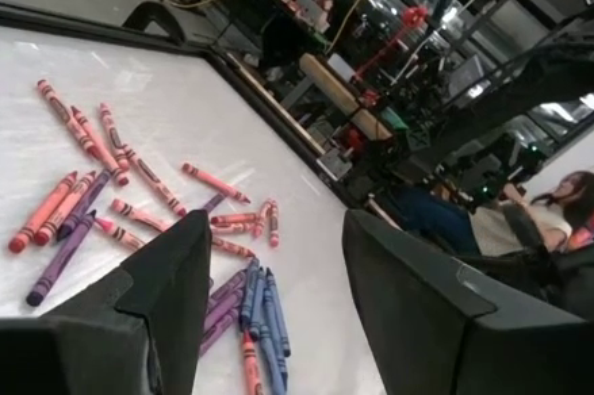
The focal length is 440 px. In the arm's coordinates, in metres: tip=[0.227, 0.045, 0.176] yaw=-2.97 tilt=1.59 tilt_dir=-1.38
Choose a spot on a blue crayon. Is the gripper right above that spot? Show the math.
Blue crayon: pixel (269, 356)
Spot straight below the gripper: below the picture
Error right in the picture ≈ 0.125 m
Error up in the picture ≈ 0.143 m
Picture right, in the arm's axes = (cos(yaw), sin(yaw)) = (cos(-2.97), sin(-2.97)) = (-0.985, -0.171)
Picture up, in the arm's axes = (-sin(yaw), cos(yaw)) = (0.171, -0.985)
Move = error right × picture right + error up × picture up = 0.125 × (-0.985, -0.171) + 0.143 × (0.171, -0.985) = (-0.099, -0.162) m
Goal = tip + move = (0.227, 0.045) + (-0.099, -0.162) = (0.128, -0.117) m
Distance to move = √((-0.099)² + (-0.162)²) = 0.190 m
Lined up (within 0.02 m)? 0.190 ≥ 0.02, so no
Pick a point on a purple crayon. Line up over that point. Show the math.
Purple crayon: pixel (72, 244)
Spot straight below the gripper: below the picture
Error right in the picture ≈ -0.028 m
Error up in the picture ≈ 0.139 m
Picture right, in the arm's axes = (cos(yaw), sin(yaw)) = (cos(-2.97), sin(-2.97)) = (-0.985, -0.171)
Picture up, in the arm's axes = (-sin(yaw), cos(yaw)) = (0.171, -0.985)
Move = error right × picture right + error up × picture up = -0.028 × (-0.985, -0.171) + 0.139 × (0.171, -0.985) = (0.051, -0.132) m
Goal = tip + move = (0.227, 0.045) + (0.051, -0.132) = (0.278, -0.087) m
Distance to move = √(0.051² + (-0.132)²) = 0.142 m
Lined up to begin with (within 0.02 m)? 0.142 ≥ 0.02, so no
